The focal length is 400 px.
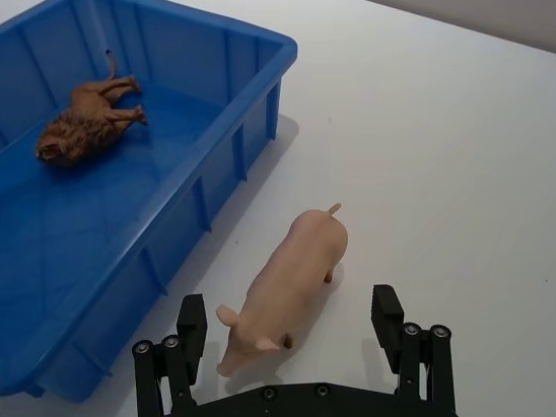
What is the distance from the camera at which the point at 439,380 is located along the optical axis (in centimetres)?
13.2

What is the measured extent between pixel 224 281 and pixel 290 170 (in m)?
0.096

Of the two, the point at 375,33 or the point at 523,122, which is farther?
the point at 375,33

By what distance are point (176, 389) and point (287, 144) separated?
204 millimetres

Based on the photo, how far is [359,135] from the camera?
30.8 centimetres

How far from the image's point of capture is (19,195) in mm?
250

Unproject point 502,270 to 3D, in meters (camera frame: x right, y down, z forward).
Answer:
(0.136, 0.037, 0.239)

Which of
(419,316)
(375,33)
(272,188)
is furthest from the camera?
(375,33)

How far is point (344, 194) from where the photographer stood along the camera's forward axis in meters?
0.270

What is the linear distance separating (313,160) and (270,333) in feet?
0.495

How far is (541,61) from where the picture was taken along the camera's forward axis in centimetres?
39.6

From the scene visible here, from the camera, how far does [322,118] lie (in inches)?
12.53

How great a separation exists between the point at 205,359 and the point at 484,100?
0.314m

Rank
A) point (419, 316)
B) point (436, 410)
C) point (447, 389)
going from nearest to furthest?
point (436, 410), point (447, 389), point (419, 316)

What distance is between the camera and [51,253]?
0.745ft

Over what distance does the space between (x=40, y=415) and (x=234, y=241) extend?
0.124 meters

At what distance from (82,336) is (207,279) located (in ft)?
0.257

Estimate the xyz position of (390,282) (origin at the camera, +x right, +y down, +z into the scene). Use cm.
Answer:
(6.5, 4.3, 23.0)

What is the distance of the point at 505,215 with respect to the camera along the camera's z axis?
267mm

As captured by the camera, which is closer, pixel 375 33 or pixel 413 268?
pixel 413 268

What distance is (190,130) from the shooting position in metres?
0.296

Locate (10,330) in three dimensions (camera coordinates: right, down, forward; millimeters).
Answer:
(-133, 61, 199)

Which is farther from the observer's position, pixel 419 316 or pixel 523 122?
pixel 523 122
